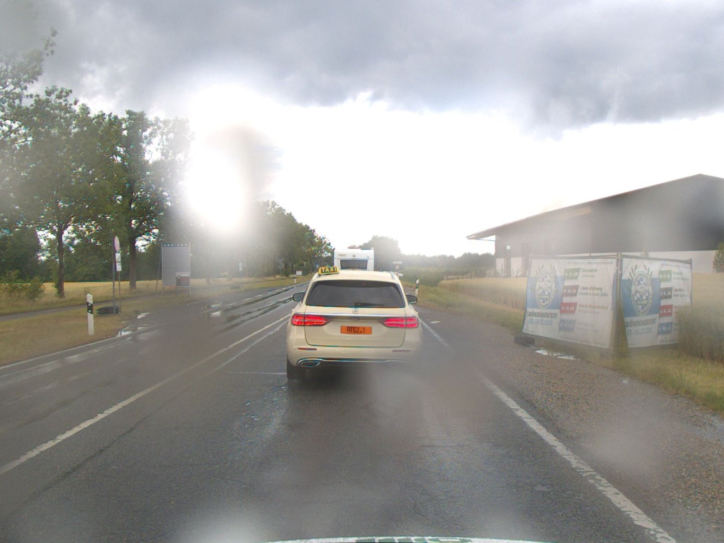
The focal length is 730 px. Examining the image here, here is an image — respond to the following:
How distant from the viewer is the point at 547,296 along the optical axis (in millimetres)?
16239

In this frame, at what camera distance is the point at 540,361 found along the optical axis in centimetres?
1322

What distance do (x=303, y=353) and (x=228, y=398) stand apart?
40.1 inches

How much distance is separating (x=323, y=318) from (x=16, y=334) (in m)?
15.4

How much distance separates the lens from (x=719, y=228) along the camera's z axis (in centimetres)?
7582

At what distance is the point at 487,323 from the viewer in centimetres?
2240

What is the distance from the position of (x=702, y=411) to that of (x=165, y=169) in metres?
51.5

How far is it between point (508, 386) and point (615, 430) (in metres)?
2.55

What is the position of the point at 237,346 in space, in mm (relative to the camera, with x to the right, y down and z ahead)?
(-2456, 1419, 14504)

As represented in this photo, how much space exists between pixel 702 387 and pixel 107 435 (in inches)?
292

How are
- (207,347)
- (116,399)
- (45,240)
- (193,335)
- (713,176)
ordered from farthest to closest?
(713,176), (45,240), (193,335), (207,347), (116,399)

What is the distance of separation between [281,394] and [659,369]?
606 cm

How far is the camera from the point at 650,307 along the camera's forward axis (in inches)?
565

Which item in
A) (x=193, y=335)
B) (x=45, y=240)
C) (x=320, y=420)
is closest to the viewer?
(x=320, y=420)

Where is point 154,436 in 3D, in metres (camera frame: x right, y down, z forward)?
(-1.90, 1.44, 6.72)

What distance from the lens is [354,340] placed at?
351 inches

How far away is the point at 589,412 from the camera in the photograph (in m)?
8.30

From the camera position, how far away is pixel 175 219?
57478mm

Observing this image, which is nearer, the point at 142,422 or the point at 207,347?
the point at 142,422

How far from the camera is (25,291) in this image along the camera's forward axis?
126ft

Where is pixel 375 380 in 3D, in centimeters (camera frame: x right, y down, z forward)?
(16, 124, 873)

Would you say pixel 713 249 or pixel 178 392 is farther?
pixel 713 249

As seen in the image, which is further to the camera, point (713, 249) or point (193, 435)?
point (713, 249)
